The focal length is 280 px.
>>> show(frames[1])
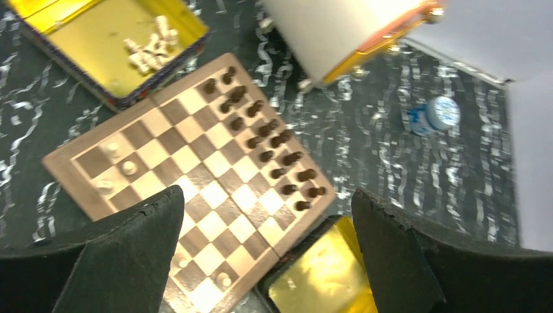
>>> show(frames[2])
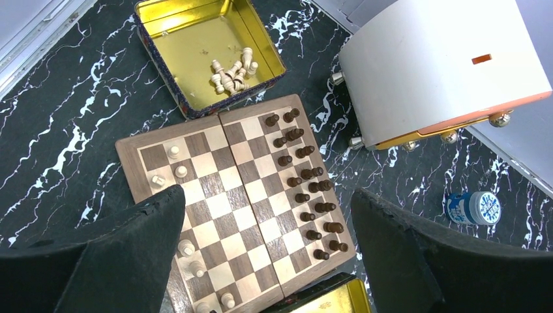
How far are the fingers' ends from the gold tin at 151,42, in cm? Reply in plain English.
The fingertips are 32.7 centimeters from the gold tin at 151,42.
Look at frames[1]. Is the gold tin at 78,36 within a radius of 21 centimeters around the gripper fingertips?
no
